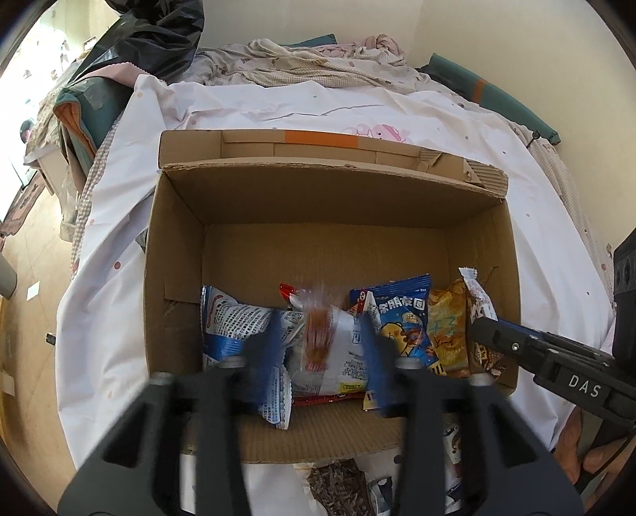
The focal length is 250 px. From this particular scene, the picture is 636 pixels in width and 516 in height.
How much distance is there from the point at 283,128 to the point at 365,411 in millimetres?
492

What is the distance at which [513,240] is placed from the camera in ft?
0.554

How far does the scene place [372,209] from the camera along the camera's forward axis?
0.701 feet

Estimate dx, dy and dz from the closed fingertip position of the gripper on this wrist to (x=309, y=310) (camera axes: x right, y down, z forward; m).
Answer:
(-0.007, 0.006, 0.044)

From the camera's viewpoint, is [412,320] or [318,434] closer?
[318,434]

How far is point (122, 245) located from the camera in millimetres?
251

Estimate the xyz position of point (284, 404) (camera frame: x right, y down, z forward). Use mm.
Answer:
(-25, 110, 155)

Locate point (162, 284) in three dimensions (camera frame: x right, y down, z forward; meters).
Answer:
(-0.102, 0.019, 0.135)

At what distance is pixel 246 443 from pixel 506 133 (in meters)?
0.921

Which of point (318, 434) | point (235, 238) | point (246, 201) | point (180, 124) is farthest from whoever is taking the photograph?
point (180, 124)

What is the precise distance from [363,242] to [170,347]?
201mm

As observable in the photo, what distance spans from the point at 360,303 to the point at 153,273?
0.160m

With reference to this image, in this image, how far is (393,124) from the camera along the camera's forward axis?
1.663 feet

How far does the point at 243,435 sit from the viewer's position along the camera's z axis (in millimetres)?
131

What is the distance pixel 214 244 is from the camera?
225 mm

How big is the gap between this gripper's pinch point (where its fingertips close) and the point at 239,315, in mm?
69

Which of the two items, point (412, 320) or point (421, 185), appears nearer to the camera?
point (421, 185)

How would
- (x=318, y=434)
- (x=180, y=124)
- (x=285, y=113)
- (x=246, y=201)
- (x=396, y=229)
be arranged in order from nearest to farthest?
(x=318, y=434)
(x=246, y=201)
(x=396, y=229)
(x=180, y=124)
(x=285, y=113)

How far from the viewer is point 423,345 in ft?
0.584

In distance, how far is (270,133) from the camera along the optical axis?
0.292 m

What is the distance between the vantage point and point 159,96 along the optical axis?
0.321m

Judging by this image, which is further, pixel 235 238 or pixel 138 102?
pixel 138 102

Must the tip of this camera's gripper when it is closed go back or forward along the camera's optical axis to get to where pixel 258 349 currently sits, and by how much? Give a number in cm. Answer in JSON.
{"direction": "back", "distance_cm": 4.0}

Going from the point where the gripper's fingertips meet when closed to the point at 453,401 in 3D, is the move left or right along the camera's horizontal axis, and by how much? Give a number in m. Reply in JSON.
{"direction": "right", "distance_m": 0.046}

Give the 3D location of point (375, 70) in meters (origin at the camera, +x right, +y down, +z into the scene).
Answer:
(0.209, -0.681, 0.702)

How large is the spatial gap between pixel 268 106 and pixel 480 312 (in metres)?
0.586

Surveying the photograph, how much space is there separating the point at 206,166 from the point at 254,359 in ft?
0.383
